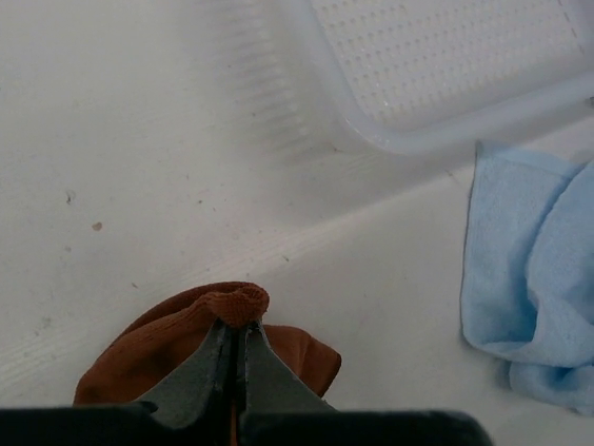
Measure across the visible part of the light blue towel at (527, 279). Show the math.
Real span ≈ 19.6 cm
Opposite edges: (527, 152), (527, 394)
Span in pixels = 394 - 152 = 242 px
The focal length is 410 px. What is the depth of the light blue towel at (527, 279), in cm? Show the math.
Distance from the camera = focal length × real span / span in pixels = 410 × 19.6 / 242 = 33.2 cm
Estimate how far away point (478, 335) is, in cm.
31.0
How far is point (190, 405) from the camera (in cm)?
7.2
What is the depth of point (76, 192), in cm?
27.9
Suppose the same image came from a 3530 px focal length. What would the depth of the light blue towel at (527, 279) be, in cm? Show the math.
Distance from the camera = focal length × real span / span in pixels = 3530 × 19.6 / 242 = 285.9 cm
